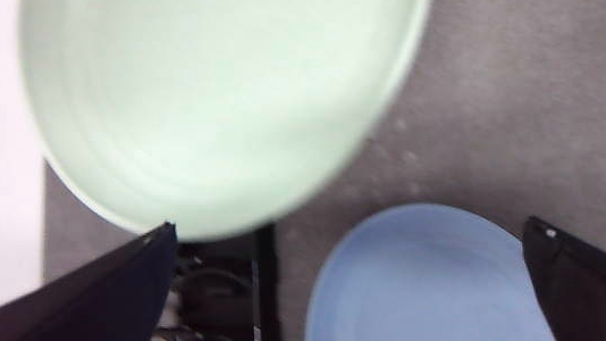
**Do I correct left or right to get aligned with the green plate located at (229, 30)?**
left

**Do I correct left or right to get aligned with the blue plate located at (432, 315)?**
right

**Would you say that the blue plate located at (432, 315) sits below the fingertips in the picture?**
yes

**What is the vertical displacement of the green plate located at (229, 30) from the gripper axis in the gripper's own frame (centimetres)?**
up by 3.1 cm

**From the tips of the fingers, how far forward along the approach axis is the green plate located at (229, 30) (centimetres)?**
about 13.8 cm

